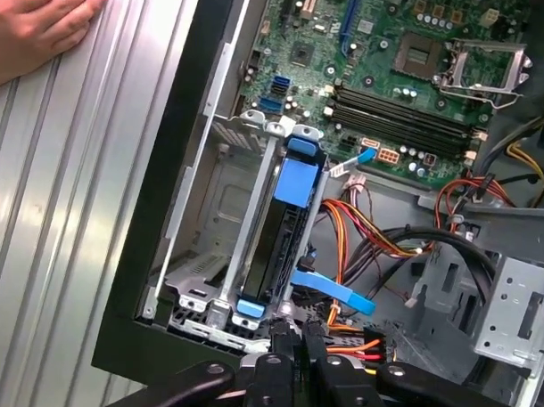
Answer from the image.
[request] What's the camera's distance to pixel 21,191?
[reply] 39.0cm.
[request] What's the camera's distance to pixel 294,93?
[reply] 35.9cm.
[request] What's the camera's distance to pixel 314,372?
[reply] 11.6cm.
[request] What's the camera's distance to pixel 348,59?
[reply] 35.8cm.
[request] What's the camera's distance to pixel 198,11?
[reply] 20.4cm.
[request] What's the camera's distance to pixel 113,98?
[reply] 38.5cm.
